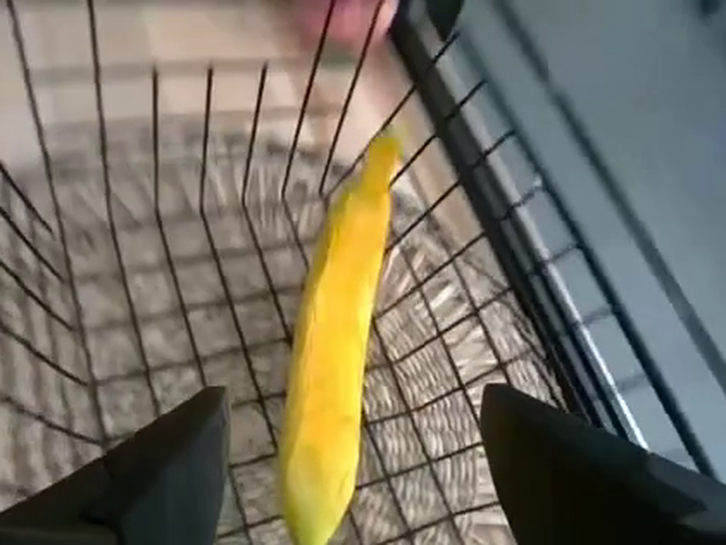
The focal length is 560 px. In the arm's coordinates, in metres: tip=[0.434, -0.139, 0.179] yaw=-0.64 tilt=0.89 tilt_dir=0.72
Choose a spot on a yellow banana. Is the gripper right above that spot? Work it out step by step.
Yellow banana: pixel (335, 328)
Where the gripper would land: (243, 524)
Offset right in the image ≈ 0.025 m
Offset up in the image ≈ 0.070 m
Image right, in the arm's axes = (cos(yaw), sin(yaw)) = (cos(-0.64), sin(-0.64)) = (0.802, -0.597)
Image up, in the arm's axes = (-sin(yaw), cos(yaw)) = (0.597, 0.802)
Move = offset right · image right + offset up · image up = 0.025 · (0.802, -0.597) + 0.070 · (0.597, 0.802) = (0.062, 0.041) m
Target = tip + move = (0.434, -0.139) + (0.062, 0.041) = (0.496, -0.098) m
Distance to move = √(0.062² + 0.041²) = 0.074 m
Lined up (within 0.02 m)? 0.074 ≥ 0.02, so no
